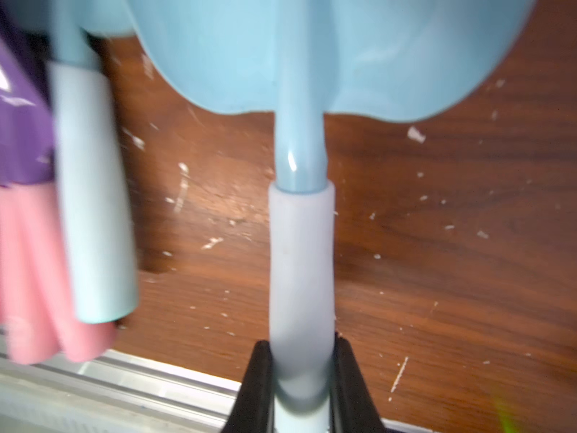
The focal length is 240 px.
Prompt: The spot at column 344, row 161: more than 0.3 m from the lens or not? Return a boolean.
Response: False

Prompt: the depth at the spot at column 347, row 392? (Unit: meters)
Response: 0.064 m, roughly.

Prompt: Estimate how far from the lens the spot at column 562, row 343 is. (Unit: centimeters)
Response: 11.7 cm.

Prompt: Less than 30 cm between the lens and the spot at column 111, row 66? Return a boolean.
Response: True

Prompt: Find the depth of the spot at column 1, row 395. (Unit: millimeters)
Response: Approximately 203 mm.

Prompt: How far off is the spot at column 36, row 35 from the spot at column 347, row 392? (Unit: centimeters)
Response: Roughly 15.5 cm in a straight line.

